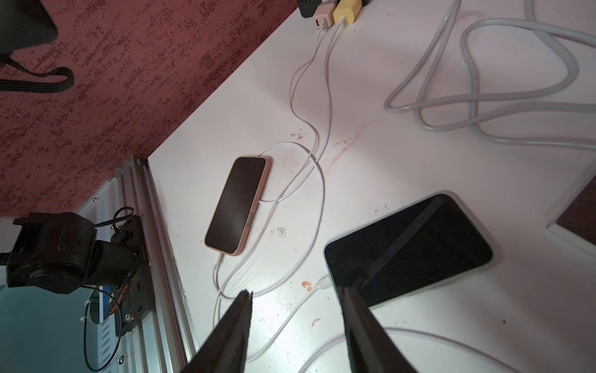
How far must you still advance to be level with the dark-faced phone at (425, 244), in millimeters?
100

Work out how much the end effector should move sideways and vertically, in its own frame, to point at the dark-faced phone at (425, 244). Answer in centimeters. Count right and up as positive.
(+13.0, -5.7)

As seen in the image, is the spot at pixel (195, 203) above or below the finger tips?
above

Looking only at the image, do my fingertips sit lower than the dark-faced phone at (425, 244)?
yes

